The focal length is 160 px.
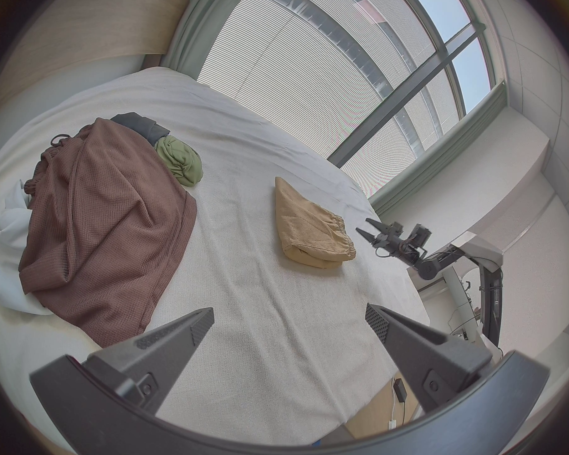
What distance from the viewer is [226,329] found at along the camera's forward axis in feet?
0.656

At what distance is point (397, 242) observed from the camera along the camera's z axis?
42.1 cm

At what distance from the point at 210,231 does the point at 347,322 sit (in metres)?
0.377

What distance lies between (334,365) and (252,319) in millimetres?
201

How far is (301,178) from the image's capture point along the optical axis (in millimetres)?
673

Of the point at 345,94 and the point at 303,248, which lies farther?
the point at 345,94

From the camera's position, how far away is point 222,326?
7.86 inches

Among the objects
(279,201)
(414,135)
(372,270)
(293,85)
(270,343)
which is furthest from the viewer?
(414,135)

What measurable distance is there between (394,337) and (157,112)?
2.136 feet

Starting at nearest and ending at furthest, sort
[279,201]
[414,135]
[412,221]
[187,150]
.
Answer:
[187,150]
[279,201]
[414,135]
[412,221]

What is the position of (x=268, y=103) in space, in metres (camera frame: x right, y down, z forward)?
(-0.121, -0.930, 1.039)

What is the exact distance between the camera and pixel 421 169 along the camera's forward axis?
4.698 feet

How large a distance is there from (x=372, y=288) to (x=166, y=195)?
637 millimetres

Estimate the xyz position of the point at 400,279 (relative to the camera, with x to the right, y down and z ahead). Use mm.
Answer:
(651, 295, 768)

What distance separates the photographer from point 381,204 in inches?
71.50

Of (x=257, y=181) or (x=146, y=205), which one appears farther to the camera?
(x=257, y=181)

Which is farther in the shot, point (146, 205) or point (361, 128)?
point (361, 128)

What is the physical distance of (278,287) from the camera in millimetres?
302

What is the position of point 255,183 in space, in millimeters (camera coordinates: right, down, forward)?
(-81, -126, 450)

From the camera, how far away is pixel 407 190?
1.656 m

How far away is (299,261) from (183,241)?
0.244m

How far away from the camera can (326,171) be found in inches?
41.61

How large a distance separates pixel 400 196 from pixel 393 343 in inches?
86.60
